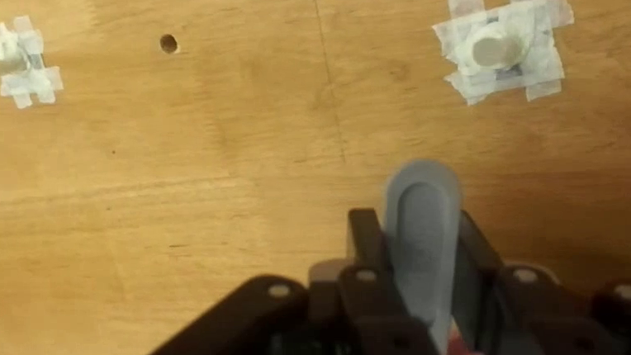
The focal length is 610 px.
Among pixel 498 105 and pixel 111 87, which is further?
pixel 111 87

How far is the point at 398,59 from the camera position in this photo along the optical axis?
25.2 centimetres

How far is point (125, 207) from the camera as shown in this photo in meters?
0.34

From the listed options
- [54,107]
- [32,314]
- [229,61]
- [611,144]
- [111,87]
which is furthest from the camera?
[32,314]

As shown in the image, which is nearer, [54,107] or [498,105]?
[498,105]

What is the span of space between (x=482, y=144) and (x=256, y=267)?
0.14m

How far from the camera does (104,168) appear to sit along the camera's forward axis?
0.34 meters

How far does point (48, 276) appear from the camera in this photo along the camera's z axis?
38.7 cm

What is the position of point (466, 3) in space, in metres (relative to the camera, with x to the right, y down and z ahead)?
(0.057, -0.067, 0.234)

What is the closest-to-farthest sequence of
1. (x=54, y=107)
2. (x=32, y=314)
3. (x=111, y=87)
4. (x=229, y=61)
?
1. (x=229, y=61)
2. (x=111, y=87)
3. (x=54, y=107)
4. (x=32, y=314)

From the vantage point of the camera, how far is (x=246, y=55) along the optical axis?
0.28 m

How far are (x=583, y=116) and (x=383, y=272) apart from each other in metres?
0.14

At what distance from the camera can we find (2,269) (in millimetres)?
403

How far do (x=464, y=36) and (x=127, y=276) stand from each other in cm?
23.7

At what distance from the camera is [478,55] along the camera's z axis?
238 millimetres

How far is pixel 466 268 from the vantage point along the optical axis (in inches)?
5.76

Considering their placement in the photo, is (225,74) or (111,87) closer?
(225,74)

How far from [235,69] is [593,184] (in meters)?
0.16

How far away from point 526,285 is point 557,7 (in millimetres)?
137

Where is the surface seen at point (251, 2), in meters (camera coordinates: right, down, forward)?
(-0.028, -0.077, 0.268)

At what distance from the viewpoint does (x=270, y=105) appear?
282 mm

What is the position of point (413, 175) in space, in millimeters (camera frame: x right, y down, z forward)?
(24, 0, 151)
